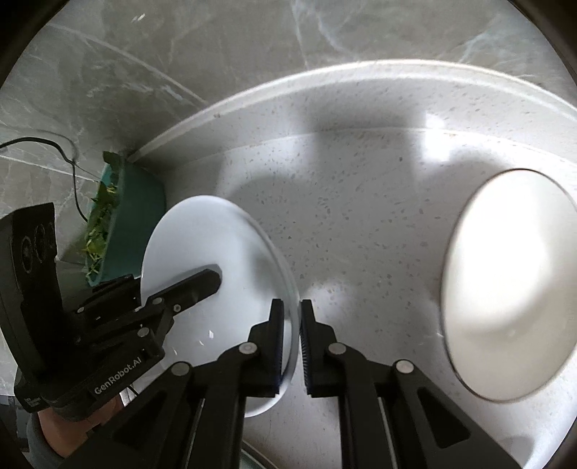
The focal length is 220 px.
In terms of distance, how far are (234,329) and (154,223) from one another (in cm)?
17.9

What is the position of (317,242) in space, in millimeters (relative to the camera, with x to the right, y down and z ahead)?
(19, -4, 154)

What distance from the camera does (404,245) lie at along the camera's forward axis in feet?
0.414

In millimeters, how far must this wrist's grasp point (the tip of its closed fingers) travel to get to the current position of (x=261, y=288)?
33

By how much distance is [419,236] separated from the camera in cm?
12.2

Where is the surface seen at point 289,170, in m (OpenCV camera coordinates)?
(-0.001, -0.064, 0.173)

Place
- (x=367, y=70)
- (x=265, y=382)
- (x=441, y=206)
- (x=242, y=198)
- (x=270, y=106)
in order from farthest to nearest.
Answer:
(x=242, y=198), (x=270, y=106), (x=441, y=206), (x=367, y=70), (x=265, y=382)

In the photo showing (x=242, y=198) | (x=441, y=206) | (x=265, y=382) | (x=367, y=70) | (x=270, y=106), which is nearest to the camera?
(x=265, y=382)

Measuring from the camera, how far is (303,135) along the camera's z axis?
0.563 ft

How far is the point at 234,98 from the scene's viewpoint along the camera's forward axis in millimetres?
139

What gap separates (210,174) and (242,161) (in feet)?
0.147

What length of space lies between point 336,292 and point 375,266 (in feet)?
0.103

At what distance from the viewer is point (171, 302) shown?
12.4 centimetres

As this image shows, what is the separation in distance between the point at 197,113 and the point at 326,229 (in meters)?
0.159

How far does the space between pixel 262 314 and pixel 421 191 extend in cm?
13.9

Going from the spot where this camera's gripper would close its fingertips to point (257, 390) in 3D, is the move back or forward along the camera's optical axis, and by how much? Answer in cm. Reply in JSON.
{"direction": "back", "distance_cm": 6.8}

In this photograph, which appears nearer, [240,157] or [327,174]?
[327,174]

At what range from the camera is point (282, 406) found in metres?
0.148

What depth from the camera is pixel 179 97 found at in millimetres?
141

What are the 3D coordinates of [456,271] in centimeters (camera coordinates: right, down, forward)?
(10.2, 1.4, 10.8)

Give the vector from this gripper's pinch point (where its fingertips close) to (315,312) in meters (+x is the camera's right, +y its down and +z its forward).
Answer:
(0.016, 0.007, 0.018)

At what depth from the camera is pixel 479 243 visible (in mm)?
102

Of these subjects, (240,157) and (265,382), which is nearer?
(265,382)

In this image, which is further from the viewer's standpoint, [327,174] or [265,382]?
[327,174]

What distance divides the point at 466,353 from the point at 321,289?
0.366 ft

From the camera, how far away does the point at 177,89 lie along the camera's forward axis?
0.130 m

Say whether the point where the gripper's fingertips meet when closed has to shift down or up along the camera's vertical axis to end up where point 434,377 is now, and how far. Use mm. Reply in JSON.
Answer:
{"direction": "down", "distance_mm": 47}
